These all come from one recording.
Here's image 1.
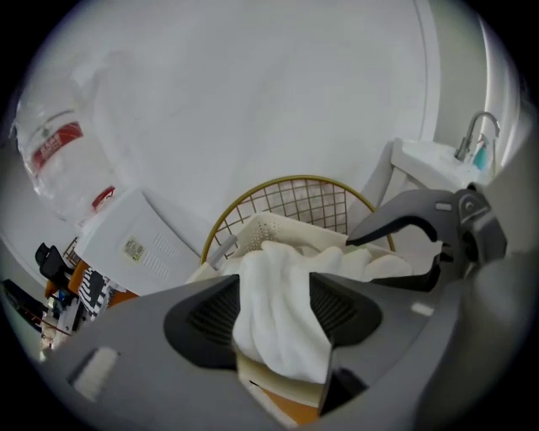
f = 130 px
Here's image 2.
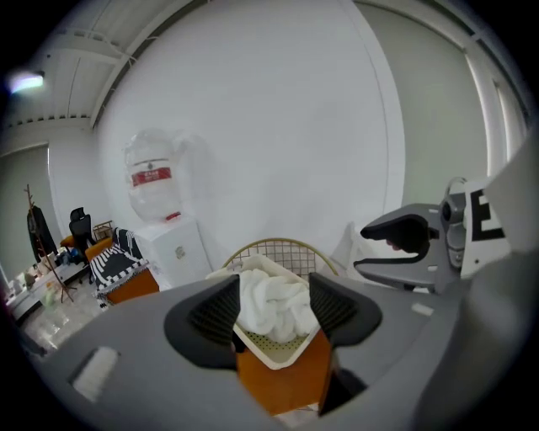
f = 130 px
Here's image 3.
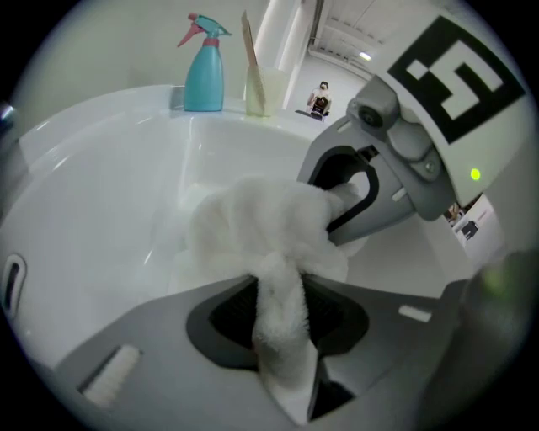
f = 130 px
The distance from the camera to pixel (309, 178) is 117 millimeters.
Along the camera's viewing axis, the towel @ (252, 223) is 111 millimeters out.
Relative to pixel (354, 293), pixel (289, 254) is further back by 40 millimeters.
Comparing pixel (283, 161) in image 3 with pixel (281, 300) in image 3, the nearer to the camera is pixel (281, 300) in image 3.
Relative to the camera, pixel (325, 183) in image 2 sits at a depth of 475 millimeters.
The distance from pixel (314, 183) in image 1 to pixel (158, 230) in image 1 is 561 millimeters.
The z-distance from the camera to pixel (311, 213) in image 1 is 385 millimeters.
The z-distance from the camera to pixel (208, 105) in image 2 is 472 millimeters.
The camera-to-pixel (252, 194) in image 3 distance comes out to 115 millimeters.
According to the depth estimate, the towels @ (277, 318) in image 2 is 256 millimeters from the camera.
